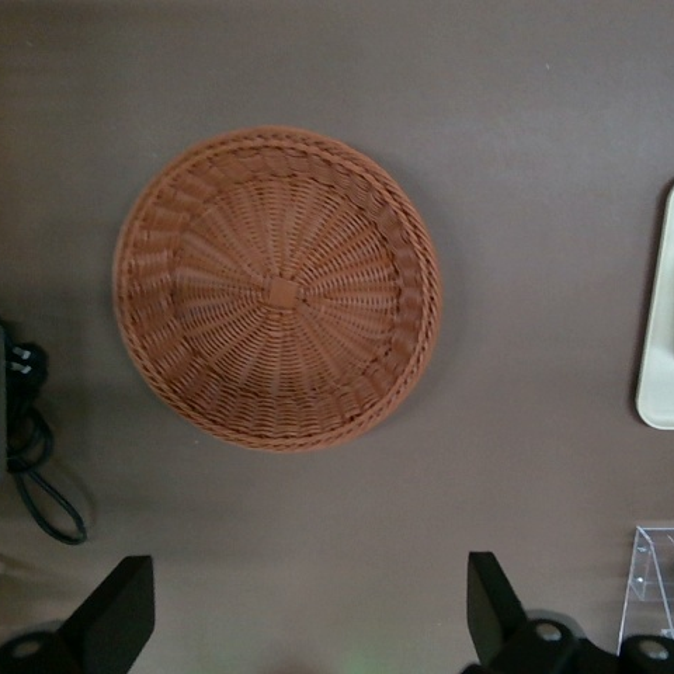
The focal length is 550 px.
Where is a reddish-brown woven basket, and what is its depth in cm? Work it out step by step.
Pixel: (278, 291)
Opposite edges: (115, 289), (440, 289)
Size in the image = 440 - 115 = 325 px
True size: about 28.8 cm
Depth = focal length * true size / size in the image = 550 * 28.8 / 325 = 48.7 cm
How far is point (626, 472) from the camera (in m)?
0.60
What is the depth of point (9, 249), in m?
0.53
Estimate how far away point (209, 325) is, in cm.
53.4
